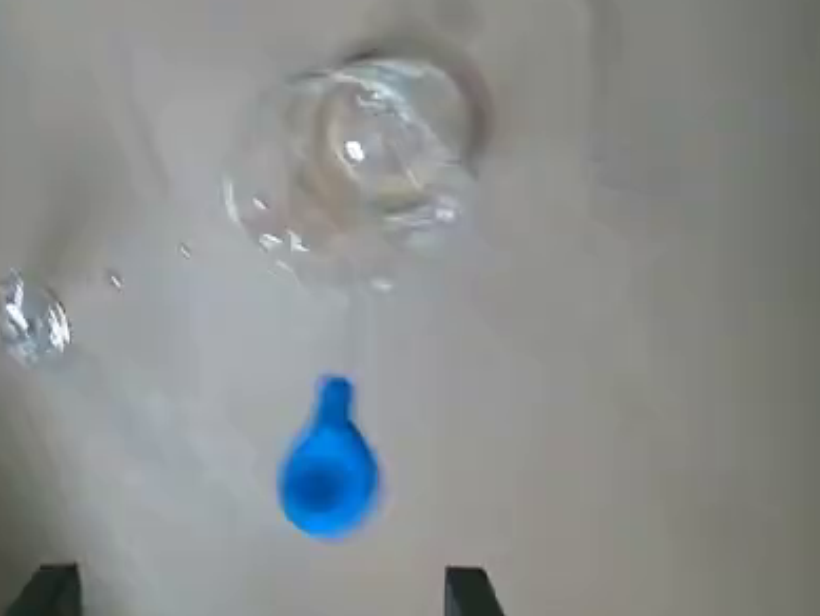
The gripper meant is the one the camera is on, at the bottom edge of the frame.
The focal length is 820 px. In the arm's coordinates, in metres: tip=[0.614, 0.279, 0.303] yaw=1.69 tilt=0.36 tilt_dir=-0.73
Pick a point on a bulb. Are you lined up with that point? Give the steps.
Bulb: pixel (329, 471)
Going straight down, the gripper lands at: (452, 221)
Offset right in the image ≈ -0.010 m
Offset up in the image ≈ -0.025 m
Image right, in the arm's axes = (cos(yaw), sin(yaw)) = (cos(1.69), sin(1.69)) = (-0.119, 0.993)
Image up, in the arm's axes = (-sin(yaw), cos(yaw)) = (-0.993, -0.119)
Move = offset right × image right + offset up × image up = -0.010 × (-0.119, 0.993) + (-0.025) × (-0.993, -0.119) = (0.026, -0.007) m
New position = tip + move = (0.614, 0.279) + (0.026, -0.007) = (0.640, 0.272) m
Distance to move = √(0.026² + (-0.007)²) = 0.027 m
Lined up (within 0.02 m)? 0.027 ≥ 0.02, so no
